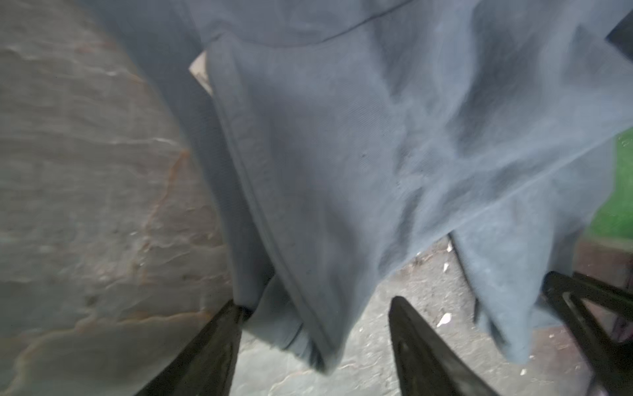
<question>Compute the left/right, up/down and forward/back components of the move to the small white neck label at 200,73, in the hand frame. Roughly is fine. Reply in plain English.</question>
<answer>I can touch the small white neck label at 200,73 with my fingertips by moving 4 cm left, 9 cm up and 2 cm forward.</answer>
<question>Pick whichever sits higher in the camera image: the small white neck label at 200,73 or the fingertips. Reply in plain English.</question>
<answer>The small white neck label at 200,73 is higher in the camera image.</answer>
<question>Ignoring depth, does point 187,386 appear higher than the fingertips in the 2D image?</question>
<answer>No.</answer>
